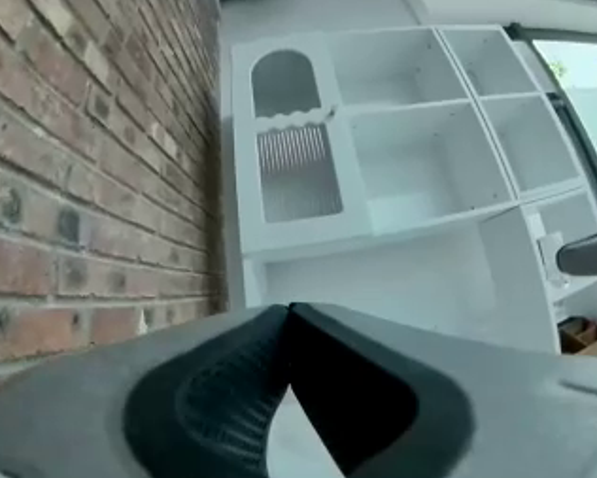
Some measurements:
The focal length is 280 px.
**camera to the surface at (216,291) distance pls
Give it in meters. No need to be exact.**
Around 0.83 m.

**Tell which is farther away: the surface at (102,252) or the surface at (242,384).**
The surface at (102,252).

**Measure the surface at (242,384) to the surface at (102,252), straight line. Give it in meters. No need to be exact.**
Around 0.35 m.

